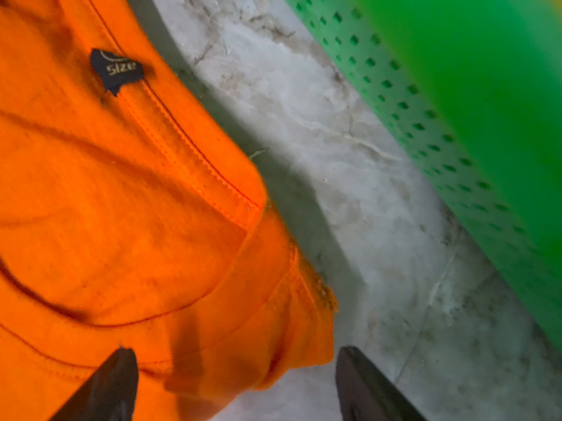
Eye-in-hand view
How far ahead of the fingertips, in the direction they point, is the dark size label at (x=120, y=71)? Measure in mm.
59
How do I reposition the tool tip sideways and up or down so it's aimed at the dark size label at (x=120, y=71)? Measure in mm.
left: 47 / up: 77
